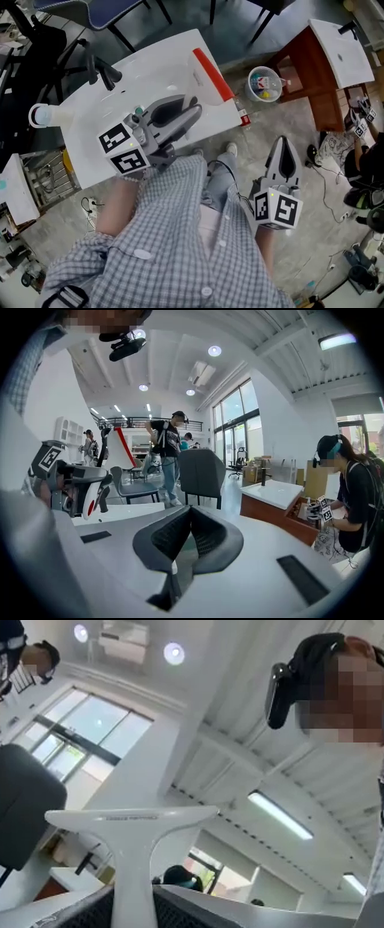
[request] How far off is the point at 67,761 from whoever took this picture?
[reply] I'd say 372 centimetres.
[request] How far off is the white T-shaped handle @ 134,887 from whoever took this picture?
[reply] I'd say 8 centimetres.
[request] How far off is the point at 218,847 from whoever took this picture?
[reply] I'd say 388 centimetres.
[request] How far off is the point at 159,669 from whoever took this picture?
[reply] I'd say 473 centimetres.
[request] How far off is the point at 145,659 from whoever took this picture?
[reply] I'd say 458 centimetres.
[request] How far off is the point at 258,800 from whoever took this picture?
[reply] I'd say 239 centimetres.
